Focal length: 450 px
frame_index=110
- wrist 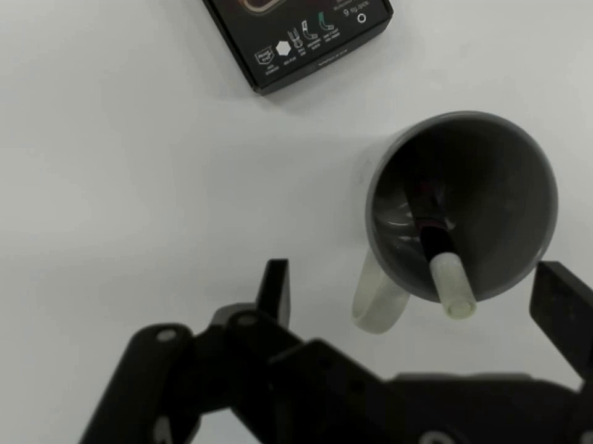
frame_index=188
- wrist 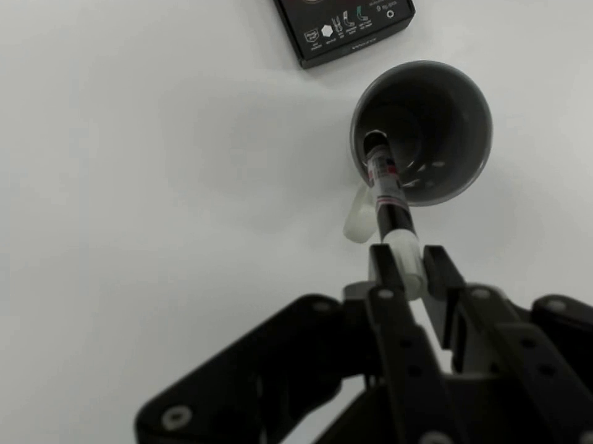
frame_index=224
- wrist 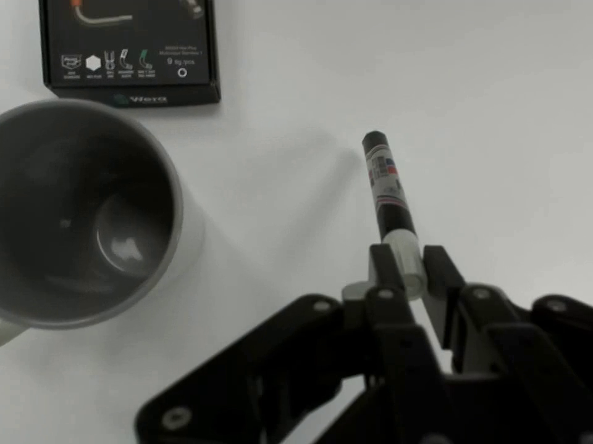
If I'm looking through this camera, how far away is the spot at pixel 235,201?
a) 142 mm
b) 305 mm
b) 305 mm
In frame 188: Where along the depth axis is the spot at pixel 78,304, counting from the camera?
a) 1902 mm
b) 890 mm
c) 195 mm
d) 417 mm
d) 417 mm
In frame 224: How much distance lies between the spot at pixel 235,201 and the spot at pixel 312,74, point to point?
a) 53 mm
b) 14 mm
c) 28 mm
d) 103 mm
d) 103 mm
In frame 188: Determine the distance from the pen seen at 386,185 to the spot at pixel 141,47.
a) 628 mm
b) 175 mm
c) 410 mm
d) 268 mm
d) 268 mm
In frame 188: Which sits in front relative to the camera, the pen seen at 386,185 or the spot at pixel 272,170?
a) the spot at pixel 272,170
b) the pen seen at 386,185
b) the pen seen at 386,185
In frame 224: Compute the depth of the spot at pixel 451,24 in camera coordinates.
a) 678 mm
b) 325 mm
b) 325 mm
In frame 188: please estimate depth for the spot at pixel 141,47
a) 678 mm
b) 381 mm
b) 381 mm
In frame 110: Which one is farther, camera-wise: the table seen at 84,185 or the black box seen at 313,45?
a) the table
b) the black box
a) the table
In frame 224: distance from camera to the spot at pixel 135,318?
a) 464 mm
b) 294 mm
b) 294 mm
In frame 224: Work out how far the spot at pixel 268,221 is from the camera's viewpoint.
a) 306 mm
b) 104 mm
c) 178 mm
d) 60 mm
a) 306 mm
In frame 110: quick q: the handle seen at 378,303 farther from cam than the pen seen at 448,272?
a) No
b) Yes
b) Yes
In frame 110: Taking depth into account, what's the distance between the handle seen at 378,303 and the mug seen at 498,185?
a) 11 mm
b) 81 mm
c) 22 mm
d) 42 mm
b) 81 mm
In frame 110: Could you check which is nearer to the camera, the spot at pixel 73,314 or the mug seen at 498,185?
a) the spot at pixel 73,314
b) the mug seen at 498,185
b) the mug seen at 498,185
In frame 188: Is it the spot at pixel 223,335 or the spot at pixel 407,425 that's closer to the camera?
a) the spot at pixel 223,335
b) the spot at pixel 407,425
b) the spot at pixel 407,425
